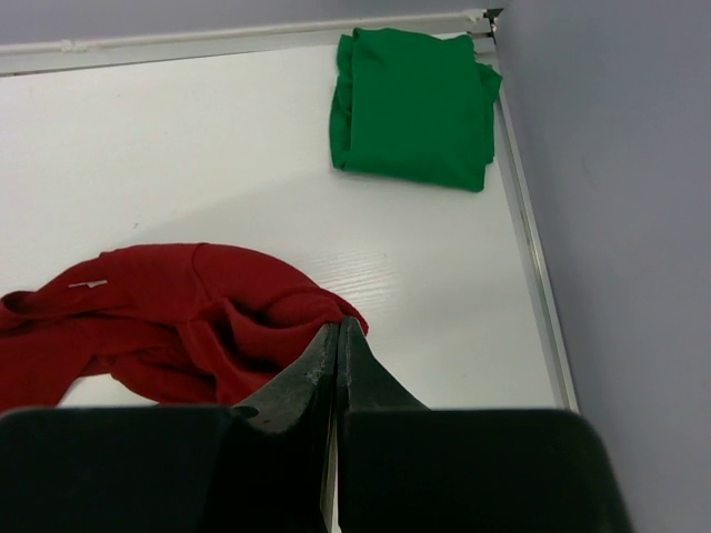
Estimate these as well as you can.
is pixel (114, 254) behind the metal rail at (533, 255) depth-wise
No.

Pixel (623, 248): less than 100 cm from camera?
Yes.

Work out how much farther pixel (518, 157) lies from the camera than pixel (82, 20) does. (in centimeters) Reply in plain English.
Measured from the camera, pixel (518, 157) sits behind pixel (82, 20) by 12.1 cm.

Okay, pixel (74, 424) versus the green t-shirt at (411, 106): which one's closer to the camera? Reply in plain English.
Comparing pixel (74, 424) and the green t-shirt at (411, 106), the smaller distance from the camera belongs to pixel (74, 424).

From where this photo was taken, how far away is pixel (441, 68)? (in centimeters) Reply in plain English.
The z-distance from the camera to pixel (441, 68) is 52.9 cm.

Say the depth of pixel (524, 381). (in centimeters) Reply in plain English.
Relative to the camera, pixel (524, 381) sits at a depth of 54.2 cm.

